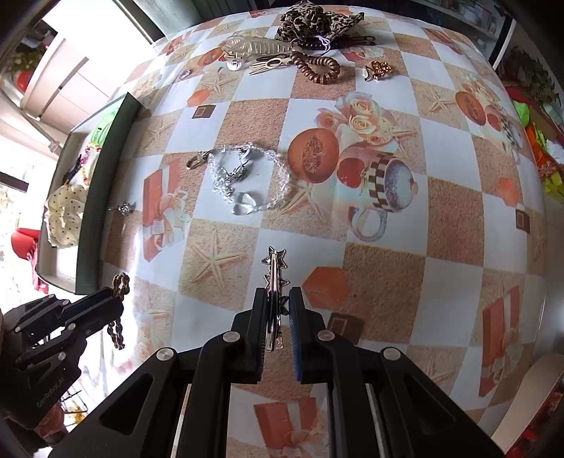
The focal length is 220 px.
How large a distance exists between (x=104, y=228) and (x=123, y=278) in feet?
0.399

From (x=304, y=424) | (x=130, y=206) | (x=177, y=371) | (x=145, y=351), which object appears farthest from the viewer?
(x=130, y=206)

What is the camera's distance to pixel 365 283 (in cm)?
13.7

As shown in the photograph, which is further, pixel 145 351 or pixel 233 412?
pixel 145 351

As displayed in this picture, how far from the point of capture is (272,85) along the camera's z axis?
18.3 centimetres

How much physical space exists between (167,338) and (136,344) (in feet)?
0.166

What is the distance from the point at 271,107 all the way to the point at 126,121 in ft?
0.704

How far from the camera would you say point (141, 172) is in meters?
0.202

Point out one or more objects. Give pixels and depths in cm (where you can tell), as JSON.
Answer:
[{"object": "silver star hair clip", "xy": [273, 267], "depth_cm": 12.8}, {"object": "clear crystal chain", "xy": [243, 183]}]

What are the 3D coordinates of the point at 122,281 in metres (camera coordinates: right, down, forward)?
(-0.121, 0.032, 0.137)

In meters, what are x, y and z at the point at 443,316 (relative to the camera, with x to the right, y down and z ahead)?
(0.124, 0.056, 0.118)

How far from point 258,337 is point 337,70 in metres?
0.226

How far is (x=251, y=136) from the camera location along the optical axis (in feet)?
0.577

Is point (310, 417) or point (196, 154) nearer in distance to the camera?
point (310, 417)

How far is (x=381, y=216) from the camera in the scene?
14.2cm

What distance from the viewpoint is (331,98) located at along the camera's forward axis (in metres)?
0.166

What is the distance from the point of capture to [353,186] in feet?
0.491

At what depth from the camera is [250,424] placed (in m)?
0.135
